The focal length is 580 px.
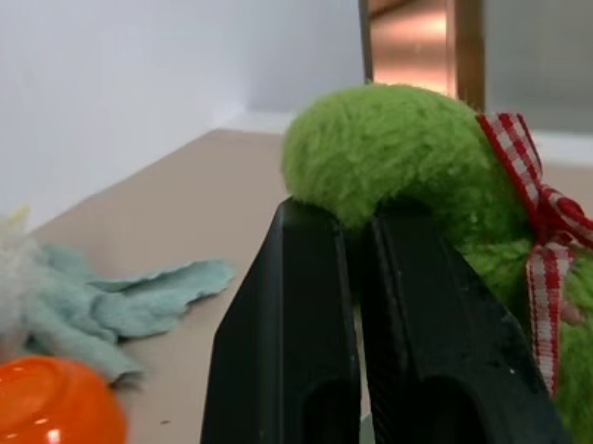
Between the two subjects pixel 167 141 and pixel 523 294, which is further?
pixel 167 141

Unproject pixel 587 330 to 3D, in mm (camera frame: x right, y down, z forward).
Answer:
(41, 15, 82)

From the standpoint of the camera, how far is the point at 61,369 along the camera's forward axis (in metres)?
0.350

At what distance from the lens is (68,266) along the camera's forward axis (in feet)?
1.574

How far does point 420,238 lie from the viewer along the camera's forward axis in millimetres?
79

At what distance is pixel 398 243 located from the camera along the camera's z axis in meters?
0.078

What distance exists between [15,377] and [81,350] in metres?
0.057

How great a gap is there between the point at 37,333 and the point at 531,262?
40.1cm

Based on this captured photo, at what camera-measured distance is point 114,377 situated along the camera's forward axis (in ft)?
1.257

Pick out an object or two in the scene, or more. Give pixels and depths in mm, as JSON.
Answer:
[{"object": "green plush keychain", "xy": [468, 202], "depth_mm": 89}]

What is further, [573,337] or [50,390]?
[50,390]

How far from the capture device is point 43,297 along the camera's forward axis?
43.2 cm

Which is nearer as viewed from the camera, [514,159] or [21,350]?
[514,159]

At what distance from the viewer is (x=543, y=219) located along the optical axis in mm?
88

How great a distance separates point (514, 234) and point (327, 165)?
3.2 cm

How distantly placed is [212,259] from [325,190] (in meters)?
0.424

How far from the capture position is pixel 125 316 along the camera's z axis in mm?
430

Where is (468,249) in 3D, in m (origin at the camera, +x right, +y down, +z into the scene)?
(0.027, 0.004, 0.090)
